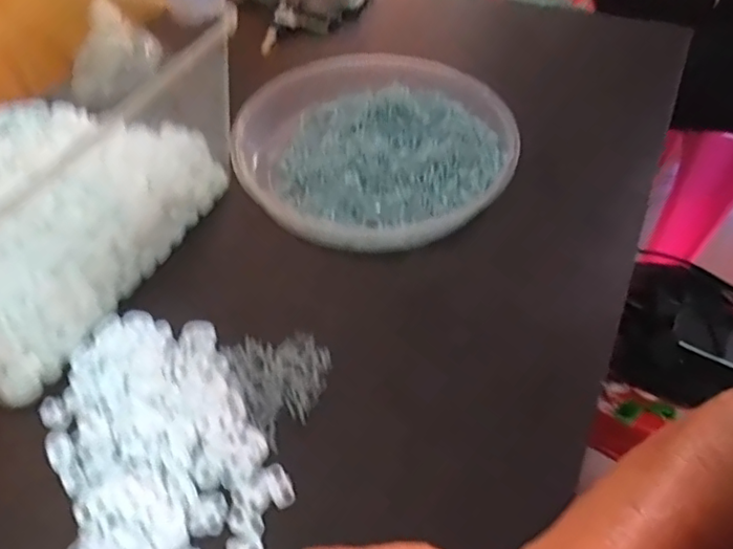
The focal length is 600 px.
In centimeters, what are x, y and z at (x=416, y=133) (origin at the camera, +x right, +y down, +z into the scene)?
(4.5, -12.8, 54.7)

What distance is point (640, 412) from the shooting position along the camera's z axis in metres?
0.716

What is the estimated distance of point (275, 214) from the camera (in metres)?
0.455

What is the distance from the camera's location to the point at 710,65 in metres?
1.194

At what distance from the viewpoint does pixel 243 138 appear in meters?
0.481

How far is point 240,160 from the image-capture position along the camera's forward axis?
1.542 ft

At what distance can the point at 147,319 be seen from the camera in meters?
0.412

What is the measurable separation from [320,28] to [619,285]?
1.479 feet

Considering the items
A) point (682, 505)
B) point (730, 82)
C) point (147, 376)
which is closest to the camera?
point (682, 505)

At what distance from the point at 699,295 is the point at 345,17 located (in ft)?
1.815

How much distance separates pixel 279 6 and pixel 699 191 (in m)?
0.967

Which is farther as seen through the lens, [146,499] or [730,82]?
[730,82]

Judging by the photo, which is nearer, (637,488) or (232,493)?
(637,488)

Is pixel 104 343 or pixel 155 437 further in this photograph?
pixel 104 343

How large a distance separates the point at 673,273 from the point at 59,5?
77.2 cm

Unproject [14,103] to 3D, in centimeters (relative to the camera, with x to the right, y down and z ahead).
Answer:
(-34.2, -16.7, 55.7)

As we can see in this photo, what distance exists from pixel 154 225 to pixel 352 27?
1.368 ft

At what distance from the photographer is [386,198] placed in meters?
0.488

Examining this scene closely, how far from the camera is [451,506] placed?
0.402 meters

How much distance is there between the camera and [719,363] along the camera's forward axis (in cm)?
70.2

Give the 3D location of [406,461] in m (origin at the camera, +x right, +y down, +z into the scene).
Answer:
(0.027, 0.129, 0.414)

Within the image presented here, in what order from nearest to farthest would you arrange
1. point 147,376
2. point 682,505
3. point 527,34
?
point 682,505
point 147,376
point 527,34

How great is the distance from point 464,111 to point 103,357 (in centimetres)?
37.4
